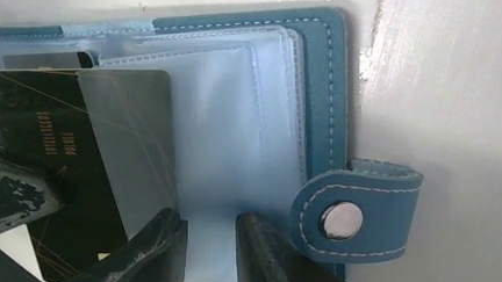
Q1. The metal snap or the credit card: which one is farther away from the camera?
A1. The credit card.

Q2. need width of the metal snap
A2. 0.010 m.

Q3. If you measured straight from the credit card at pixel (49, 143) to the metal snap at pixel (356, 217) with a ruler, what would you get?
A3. 0.096 m.

